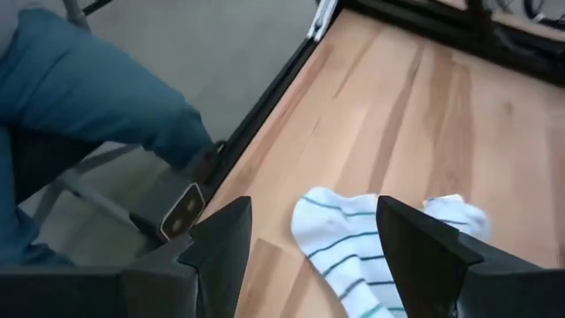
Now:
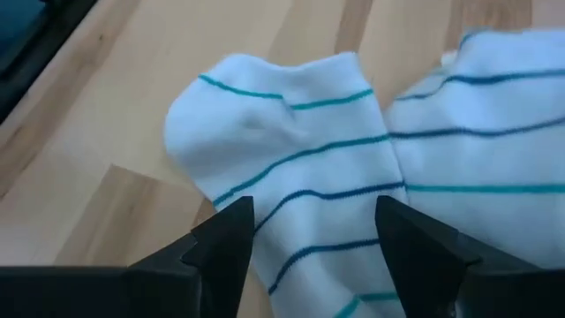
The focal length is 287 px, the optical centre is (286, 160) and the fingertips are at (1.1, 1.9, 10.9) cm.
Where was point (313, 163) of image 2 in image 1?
[356, 241]
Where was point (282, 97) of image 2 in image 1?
[340, 209]
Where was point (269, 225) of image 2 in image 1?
[336, 270]
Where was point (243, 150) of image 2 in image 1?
[323, 232]
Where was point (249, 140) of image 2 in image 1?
[326, 228]
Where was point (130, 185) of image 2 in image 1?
[266, 251]
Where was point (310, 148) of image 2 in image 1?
[354, 234]
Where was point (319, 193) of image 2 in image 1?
[359, 256]
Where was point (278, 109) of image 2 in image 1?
[339, 214]
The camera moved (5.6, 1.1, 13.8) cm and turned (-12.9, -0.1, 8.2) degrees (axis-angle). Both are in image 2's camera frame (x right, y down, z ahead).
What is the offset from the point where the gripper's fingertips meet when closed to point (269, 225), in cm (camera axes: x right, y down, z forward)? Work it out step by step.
In image 1: (336, 270)
Lens distortion: small
Without the rotation = (336, 270) rotated by (12.9, 0.1, -8.2) degrees = (344, 193)
Parallax in x = 344 - 269 = 75 px
Pixels from centre = 344 - 286 = 58 px
Depth = (focal length · move right - pixels from centre · move ahead) / parallax = (287 · 5.6 - 58 · 13.8) / 75 = (1607.2 - 800.4) / 75 = 806.8 / 75 = 10.8 cm
Right of the camera = (x - centre x) · depth / focal length = (269 - 286) · 10.8 / 287 = -0.6 cm
Down from the camera = (y - centre y) · depth / focal length = (225 - 160) · 10.8 / 287 = 2.4 cm
Offset = (right, down, depth) - fingertips = (-0.6, 2.4, 10.8) - (1.1, 1.9, 10.9) = (-1.7, 0.5, -0.1) cm
Between the fingers? yes
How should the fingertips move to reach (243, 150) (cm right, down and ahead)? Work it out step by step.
In image 1: (323, 232)
Lens distortion: small
Without the rotation = (323, 232) rotated by (12.9, 0.1, -8.2) degrees = (328, 160)
Parallax in x = 328 - 243 = 85 px
Pixels from centre = 328 - 286 = 42 px
Depth = (focal length · move right - pixels from centre · move ahead) / parallax = (287 · 5.6 - 42 · 13.8) / 85 = (1607.2 - 579.6) / 85 = 1027.6 / 85 = 12.1 cm
Right of the camera = (x - centre x) · depth / focal length = (243 - 286) · 12.1 / 287 = -1.8 cm
Down from the camera = (y - centre y) · depth / focal length = (150 - 160) · 12.1 / 287 = -0.4 cm
Offset = (right, down, depth) - fingertips = (-1.8, -0.4, 12.1) - (1.1, 1.9, 10.9) = (-2.9, -2.3, 1.2) cm
Between the fingers? no
